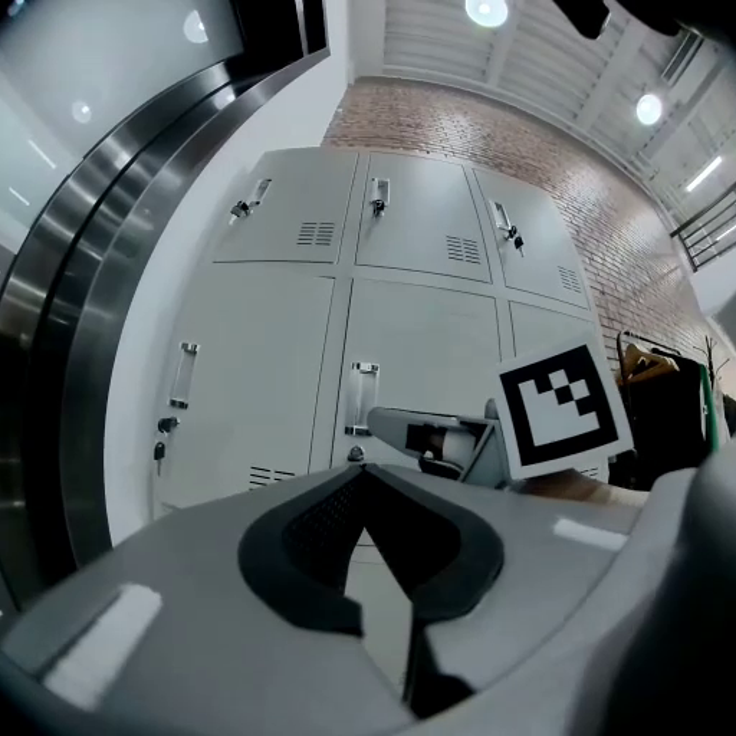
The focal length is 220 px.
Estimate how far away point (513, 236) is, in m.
0.36
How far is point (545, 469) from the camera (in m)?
0.08
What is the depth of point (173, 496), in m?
0.26
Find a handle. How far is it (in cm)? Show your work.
Position in the image: (364, 374)
Edge pixels: (360, 434), (364, 362)
Size in the image = √((364 − 360)² + (434 − 362)²) = 72 px
True size ≈ 10.6 cm
Depth = focal length × true size ÷ size in the image = 220 × 10.6 ÷ 72 = 32.4 cm
